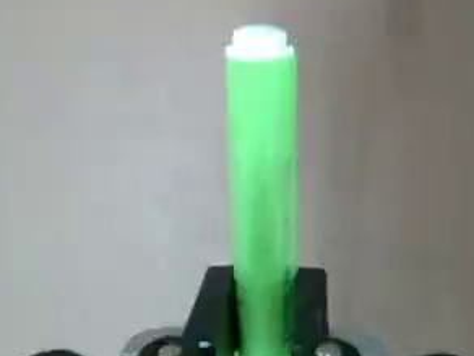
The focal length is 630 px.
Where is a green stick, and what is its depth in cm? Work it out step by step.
Position in the image: (262, 153)
Edges: (232, 251), (296, 251)
Apparent span = 296 - 232 = 64 px
Actual span ≈ 1.5 cm
Distance from the camera = focal length · actual span / apparent span = 630 · 1.5 / 64 = 14.8 cm
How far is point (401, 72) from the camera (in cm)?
34.1
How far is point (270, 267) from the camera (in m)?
0.148
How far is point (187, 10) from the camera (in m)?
0.342
